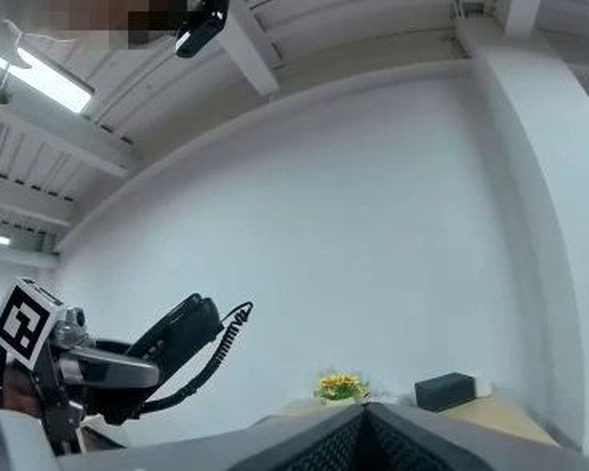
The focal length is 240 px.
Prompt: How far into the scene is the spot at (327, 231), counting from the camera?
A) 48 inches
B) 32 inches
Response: A

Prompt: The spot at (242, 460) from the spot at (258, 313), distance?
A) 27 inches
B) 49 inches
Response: B

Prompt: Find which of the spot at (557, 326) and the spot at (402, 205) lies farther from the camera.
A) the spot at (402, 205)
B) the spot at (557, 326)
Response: A

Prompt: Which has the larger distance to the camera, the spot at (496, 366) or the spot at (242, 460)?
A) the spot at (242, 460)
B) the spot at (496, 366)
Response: B

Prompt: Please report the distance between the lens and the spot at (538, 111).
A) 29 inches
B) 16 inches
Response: A

